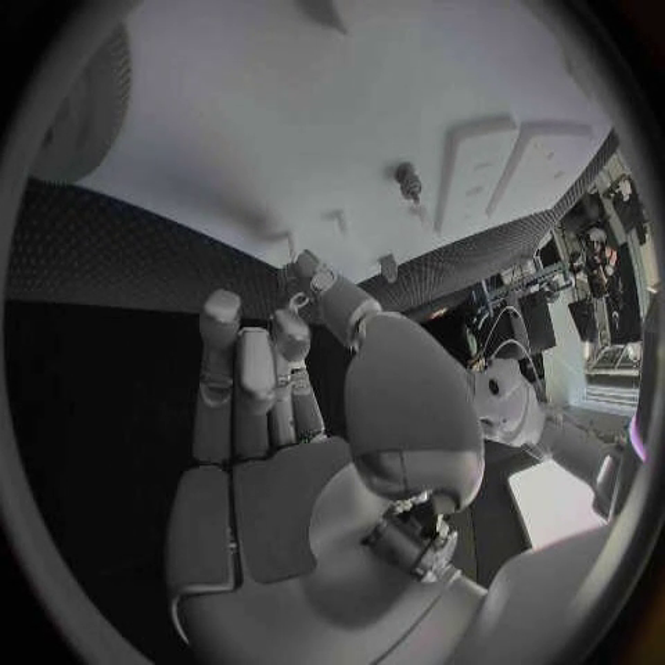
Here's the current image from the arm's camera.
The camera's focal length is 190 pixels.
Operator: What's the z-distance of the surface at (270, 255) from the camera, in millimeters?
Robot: 155
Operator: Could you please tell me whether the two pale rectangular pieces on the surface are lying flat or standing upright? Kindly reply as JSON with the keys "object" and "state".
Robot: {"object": "two pale rectangular pieces", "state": "lying flat"}
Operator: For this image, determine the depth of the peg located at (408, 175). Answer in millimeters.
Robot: 94
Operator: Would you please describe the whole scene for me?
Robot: A jointed robotic hand fills the lower part of a round, fisheye view, with its fingers pointing toward a pale surface that has a dark, textured edge. On that surface are a few small parts, two flat rectangular pieces and a ridged round object at the upper left. Cables, equipment and part of another robot arm can be seen on the right.
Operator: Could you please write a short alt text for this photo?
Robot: A fisheye view of a grey robotic hand reaching toward small parts on a pale surface.
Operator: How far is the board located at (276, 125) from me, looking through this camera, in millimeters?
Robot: 62
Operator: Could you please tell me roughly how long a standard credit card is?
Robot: About 8.6 centimetres
